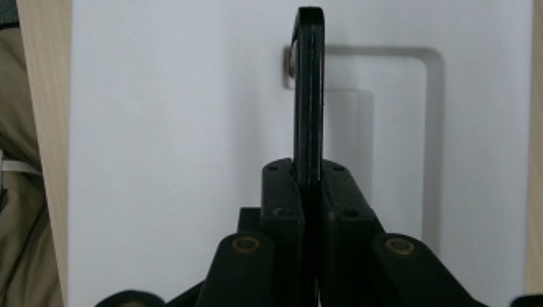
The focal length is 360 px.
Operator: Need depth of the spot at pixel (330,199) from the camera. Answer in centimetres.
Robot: around 8.4 cm
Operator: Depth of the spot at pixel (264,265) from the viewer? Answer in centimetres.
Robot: around 6.6 cm
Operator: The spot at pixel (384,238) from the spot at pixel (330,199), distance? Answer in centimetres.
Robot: around 1.6 cm
